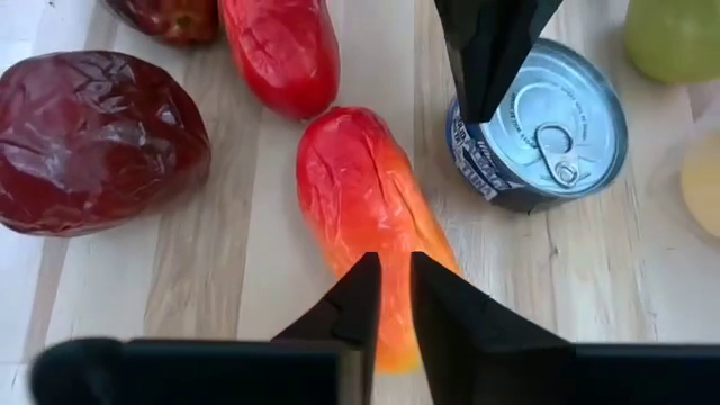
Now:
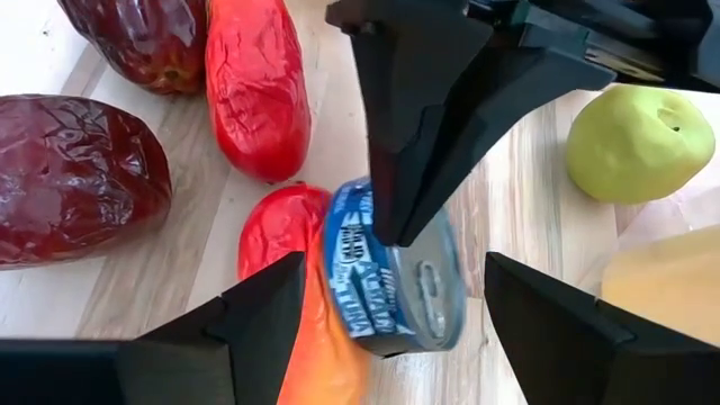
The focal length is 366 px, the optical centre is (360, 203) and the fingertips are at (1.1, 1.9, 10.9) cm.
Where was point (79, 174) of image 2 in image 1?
[117, 126]
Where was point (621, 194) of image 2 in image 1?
[698, 68]
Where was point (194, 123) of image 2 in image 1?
[216, 73]
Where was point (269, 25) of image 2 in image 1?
out of view
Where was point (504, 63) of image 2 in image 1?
out of view
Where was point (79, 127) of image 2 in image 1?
[106, 78]
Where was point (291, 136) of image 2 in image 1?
[323, 62]
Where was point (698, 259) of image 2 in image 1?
out of view
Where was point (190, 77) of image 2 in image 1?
[203, 19]
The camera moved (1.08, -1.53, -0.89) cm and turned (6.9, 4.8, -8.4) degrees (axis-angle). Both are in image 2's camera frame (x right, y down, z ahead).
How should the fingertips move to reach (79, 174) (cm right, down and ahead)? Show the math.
Match in image 1: (117, 126)
Lens distortion: small
Without the rotation = (117, 126) rotated by (-6.9, -4.8, 8.4) degrees = (88, 130)
Shift in y = 130 - 174 = -44 px
Pixels from centre = 130 - 203 = -73 px
Depth = (focal length × move down - pixels from centre × move ahead) / shift = (366 × (-1.53) - (-73) × (-0.89)) / (-44) = (-559.98 - 64.97) / (-44) = -624.95 / (-44) = 14.2 cm
Right of the camera ≈ -11.1 cm
Down from the camera ≈ -1.1 cm
Offset = (right, down, depth) - fingertips = (-11.1, -1.1, 14.2) - (1.1, 1.9, 10.9) = (-12.2, -3.0, 3.3) cm
Between the fingers? no
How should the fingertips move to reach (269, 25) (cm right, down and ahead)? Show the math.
Match in image 1: out of view, so can't triangulate
Depth ≈ 19.0 cm
Right of the camera ≈ -4.8 cm
Down from the camera ≈ -9.4 cm
Offset = (right, down, depth) - fingertips = (-4.8, -9.4, 19.0) - (1.1, 1.9, 10.9) = (-5.9, -11.3, 8.1) cm
Between the fingers? no
